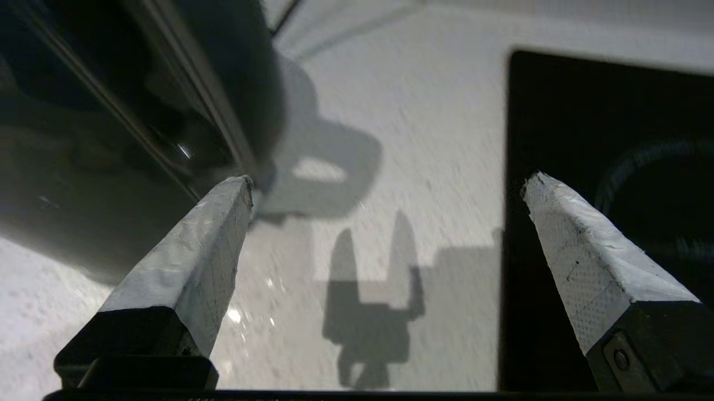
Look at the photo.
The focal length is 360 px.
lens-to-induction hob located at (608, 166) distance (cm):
26.8
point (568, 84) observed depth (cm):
30.3
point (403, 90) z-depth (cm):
30.9
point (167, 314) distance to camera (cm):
6.9
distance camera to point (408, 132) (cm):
29.0
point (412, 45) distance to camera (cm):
33.1
